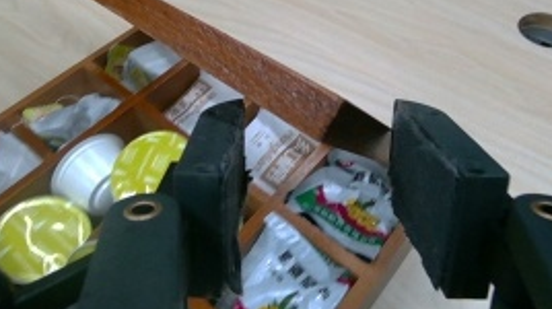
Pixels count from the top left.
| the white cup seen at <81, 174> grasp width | 3.2 centimetres |
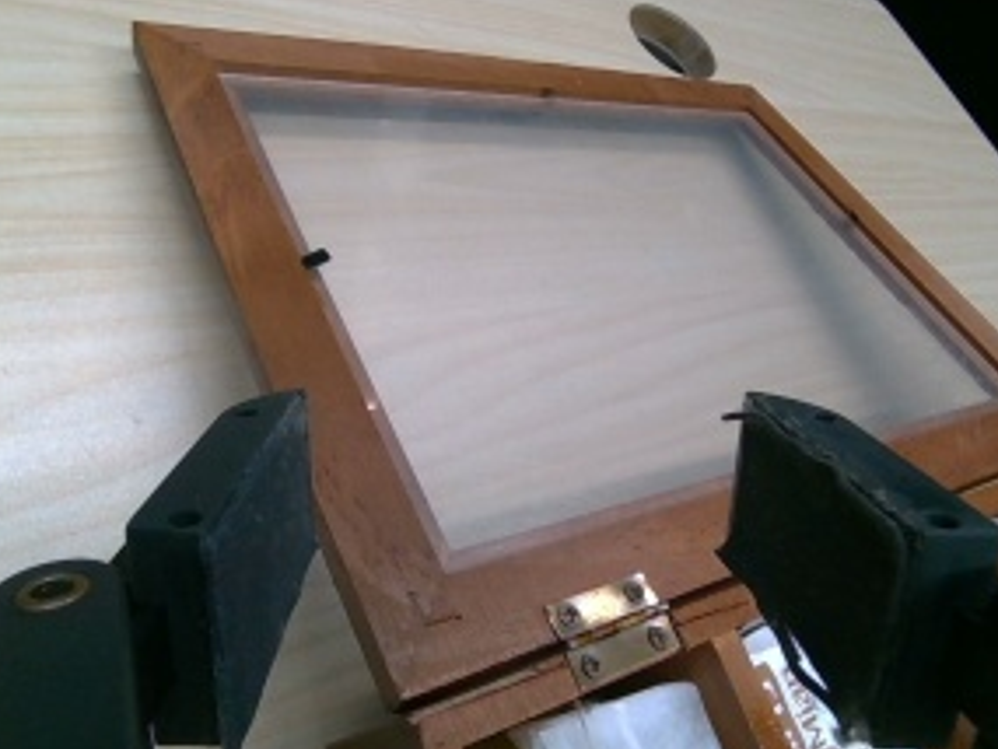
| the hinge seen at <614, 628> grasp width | 1.5 centimetres |
